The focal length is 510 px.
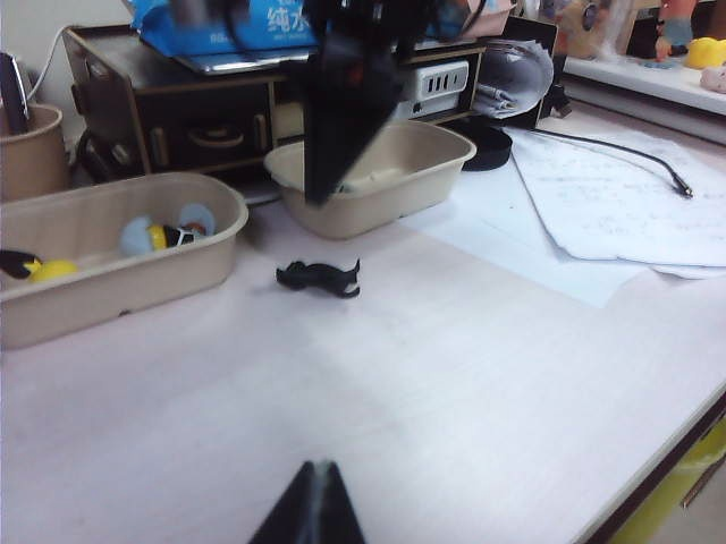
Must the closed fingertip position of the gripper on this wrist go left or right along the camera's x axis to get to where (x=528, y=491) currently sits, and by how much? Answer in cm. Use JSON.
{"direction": "right", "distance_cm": 8.1}

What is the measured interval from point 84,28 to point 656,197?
0.552 meters

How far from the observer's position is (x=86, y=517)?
22.0cm

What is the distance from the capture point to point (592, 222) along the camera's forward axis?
45.3 centimetres

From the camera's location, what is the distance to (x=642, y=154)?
0.585m

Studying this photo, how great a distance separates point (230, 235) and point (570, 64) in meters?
0.622

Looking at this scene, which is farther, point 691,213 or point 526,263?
point 691,213

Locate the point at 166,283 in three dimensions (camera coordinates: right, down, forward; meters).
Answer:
(-0.130, 0.007, 0.325)

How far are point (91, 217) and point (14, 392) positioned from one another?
0.448 feet

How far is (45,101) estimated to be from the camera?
508mm

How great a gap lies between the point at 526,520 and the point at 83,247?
33.3 centimetres

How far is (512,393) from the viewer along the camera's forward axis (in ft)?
0.940

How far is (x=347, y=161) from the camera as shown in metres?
0.284

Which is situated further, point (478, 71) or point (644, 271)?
point (478, 71)

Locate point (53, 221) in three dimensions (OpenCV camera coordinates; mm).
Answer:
(-217, -35, 353)

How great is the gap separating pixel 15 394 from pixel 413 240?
0.280m

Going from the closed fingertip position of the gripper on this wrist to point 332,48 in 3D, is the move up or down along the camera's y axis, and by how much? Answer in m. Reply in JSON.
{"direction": "up", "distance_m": 0.140}

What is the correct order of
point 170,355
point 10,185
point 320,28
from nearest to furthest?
1. point 320,28
2. point 170,355
3. point 10,185

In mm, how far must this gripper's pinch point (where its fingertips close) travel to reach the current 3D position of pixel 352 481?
155

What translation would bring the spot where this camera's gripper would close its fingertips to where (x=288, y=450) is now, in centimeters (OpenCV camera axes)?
(-3.1, 4.8, 15.6)

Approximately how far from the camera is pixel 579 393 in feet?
0.947

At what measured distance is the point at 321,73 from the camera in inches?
10.06

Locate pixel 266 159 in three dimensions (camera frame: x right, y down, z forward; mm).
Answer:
(-87, -94, 423)

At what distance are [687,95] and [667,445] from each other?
53.8 centimetres

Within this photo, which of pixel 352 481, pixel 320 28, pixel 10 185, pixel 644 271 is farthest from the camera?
pixel 644 271

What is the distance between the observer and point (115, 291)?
0.306 m

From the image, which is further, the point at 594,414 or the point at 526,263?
the point at 526,263
